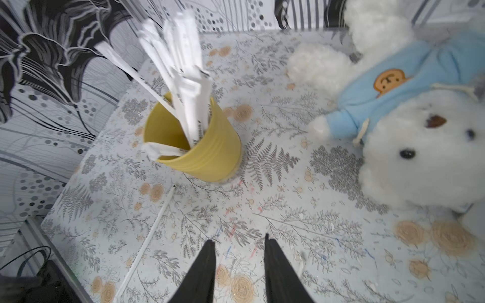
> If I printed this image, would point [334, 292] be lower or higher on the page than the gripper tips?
lower
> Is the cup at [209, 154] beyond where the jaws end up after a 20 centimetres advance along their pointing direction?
no
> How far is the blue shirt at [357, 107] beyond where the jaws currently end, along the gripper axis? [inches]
7.2 inches
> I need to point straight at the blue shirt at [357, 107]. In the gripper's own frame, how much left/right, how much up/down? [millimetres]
right by 166 millimetres, up by 32 millimetres
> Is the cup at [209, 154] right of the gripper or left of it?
left
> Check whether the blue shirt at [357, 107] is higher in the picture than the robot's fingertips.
yes
